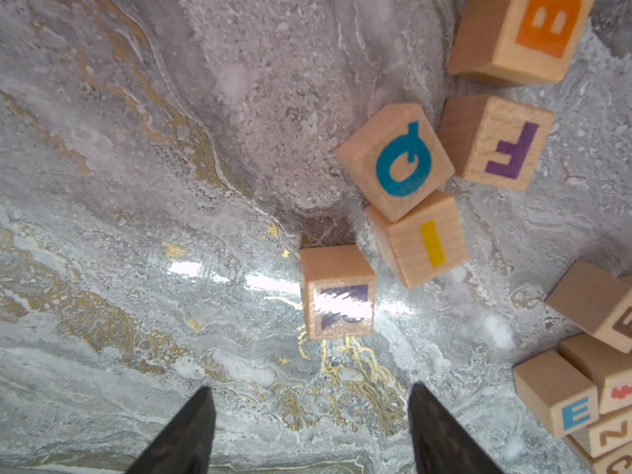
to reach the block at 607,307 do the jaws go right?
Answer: Yes.
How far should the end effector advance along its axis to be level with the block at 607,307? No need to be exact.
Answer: Approx. 5 centimeters.
